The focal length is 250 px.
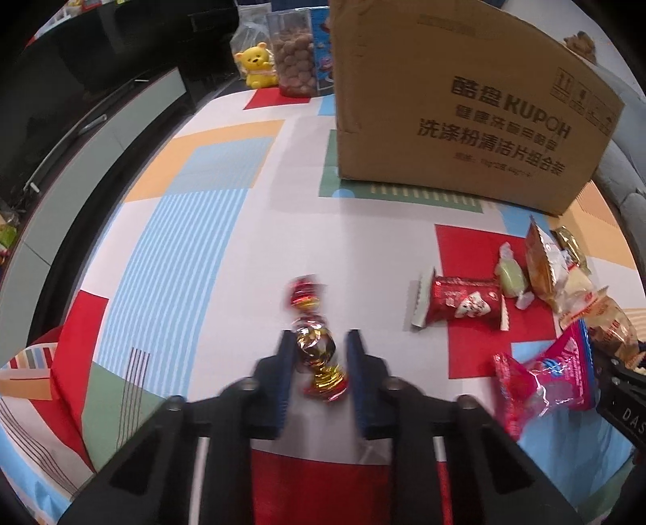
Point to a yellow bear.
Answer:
(257, 64)

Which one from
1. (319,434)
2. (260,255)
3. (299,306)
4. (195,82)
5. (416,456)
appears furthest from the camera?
(195,82)

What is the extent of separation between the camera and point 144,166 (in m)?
0.99

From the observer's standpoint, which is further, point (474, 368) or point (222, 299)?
point (222, 299)

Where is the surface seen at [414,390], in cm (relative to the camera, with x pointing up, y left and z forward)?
(-4.0, -3.2, 7.4)

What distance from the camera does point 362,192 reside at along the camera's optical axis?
7.02 inches

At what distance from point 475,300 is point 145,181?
331 millimetres

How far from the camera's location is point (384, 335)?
5.03 inches

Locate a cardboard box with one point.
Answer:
(456, 100)

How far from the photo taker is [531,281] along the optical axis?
118 mm

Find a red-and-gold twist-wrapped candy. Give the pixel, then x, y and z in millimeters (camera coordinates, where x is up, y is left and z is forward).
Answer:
(315, 343), at (-31, 2, 110)

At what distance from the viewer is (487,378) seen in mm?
109

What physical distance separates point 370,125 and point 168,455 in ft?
0.59

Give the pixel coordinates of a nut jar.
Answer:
(292, 57)

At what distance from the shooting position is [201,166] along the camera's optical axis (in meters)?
0.22

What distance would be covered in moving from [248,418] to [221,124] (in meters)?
0.33

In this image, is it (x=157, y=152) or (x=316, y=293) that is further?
(x=157, y=152)

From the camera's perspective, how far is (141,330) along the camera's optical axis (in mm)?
138

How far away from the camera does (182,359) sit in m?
0.13

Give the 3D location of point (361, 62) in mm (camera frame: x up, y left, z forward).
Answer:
(110, -21, 93)

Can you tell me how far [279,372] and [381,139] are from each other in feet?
0.47
